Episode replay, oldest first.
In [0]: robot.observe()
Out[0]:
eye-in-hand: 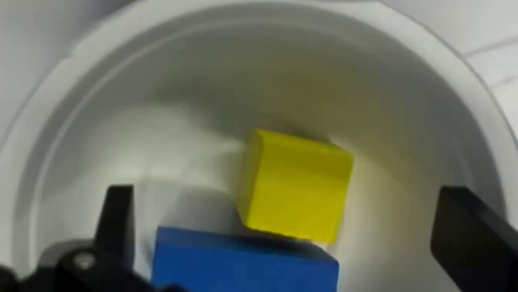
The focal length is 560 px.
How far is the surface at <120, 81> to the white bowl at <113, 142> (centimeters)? 3.0
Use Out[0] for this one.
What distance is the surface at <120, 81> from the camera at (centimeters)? 16.2
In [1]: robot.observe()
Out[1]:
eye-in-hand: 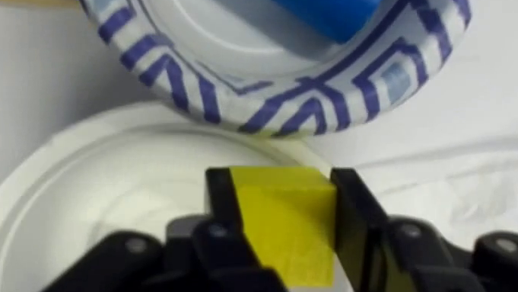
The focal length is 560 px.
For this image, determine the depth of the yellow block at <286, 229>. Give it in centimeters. 16.1
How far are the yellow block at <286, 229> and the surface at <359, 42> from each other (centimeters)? 10.3
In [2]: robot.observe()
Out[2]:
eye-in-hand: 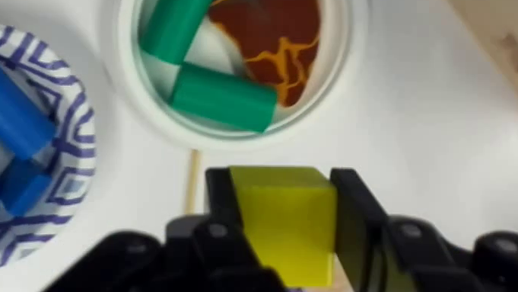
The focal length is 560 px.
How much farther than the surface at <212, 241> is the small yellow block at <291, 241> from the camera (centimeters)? 3.9
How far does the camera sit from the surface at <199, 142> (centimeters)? 35.8
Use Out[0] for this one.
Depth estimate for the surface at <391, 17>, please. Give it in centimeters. 17.3
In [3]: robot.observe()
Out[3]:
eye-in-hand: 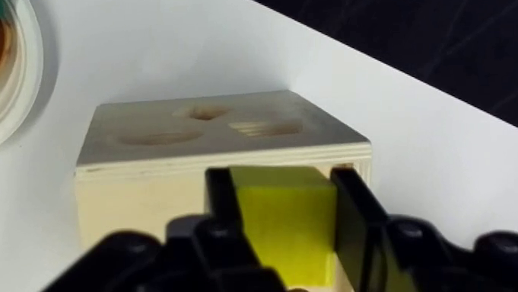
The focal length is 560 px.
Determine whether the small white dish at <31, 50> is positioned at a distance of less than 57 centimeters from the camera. Yes.
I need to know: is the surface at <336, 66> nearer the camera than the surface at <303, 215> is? No.
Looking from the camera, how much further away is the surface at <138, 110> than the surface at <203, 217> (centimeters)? 21.7
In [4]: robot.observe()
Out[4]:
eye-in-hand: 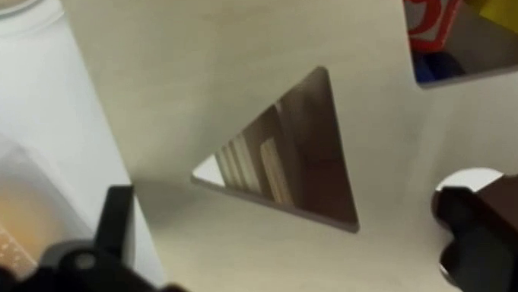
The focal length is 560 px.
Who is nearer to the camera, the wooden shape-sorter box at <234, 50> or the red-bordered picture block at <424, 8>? wooden shape-sorter box
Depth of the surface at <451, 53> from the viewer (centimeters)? 25.2
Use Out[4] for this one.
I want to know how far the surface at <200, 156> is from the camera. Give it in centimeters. 15.6
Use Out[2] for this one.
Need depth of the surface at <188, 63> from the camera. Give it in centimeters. 33.5
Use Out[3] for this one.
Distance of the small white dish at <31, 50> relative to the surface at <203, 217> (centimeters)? 26.1
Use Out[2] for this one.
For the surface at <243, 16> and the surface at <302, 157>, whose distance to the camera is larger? surface at <302, 157>
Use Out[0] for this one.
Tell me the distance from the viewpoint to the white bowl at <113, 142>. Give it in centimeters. 18.4
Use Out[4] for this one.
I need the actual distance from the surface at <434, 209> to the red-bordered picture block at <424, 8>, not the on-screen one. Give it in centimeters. 9.5
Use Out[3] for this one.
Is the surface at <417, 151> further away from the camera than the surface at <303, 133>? Yes.
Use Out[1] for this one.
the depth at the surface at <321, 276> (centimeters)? 16.7
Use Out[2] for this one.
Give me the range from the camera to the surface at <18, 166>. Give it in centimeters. 34.2
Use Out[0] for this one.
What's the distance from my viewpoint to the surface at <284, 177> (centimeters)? 19.7
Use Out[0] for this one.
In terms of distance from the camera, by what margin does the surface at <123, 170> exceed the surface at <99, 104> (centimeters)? 3.4
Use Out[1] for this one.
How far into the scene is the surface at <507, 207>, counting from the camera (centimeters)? 28.2
